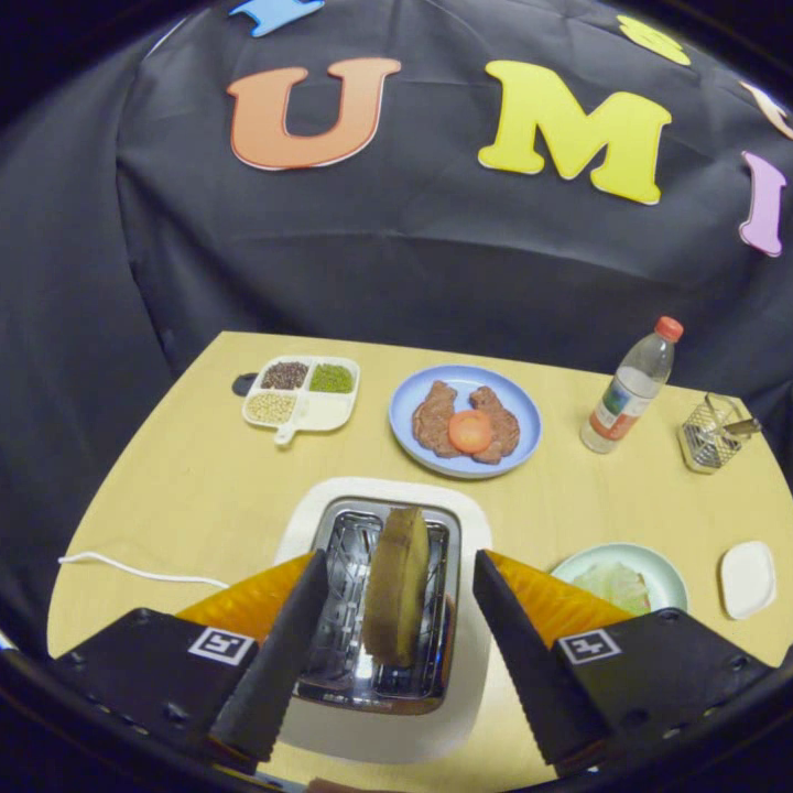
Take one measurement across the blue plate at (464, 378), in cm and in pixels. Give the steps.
Real span ≈ 20.9 cm
Opposite edges: (390, 421), (541, 421)
Span in the image = 541 - 390 = 151 px
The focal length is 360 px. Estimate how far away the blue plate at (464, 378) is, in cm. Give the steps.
Depth = focal length · real span / span in the image = 360 · 20.9 / 151 = 49.8 cm
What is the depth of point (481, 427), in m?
0.45
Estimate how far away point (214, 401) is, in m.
0.48
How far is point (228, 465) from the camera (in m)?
0.40
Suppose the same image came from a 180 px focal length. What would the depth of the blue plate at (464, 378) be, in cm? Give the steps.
Depth = focal length · real span / span in the image = 180 · 20.9 / 151 = 24.9 cm
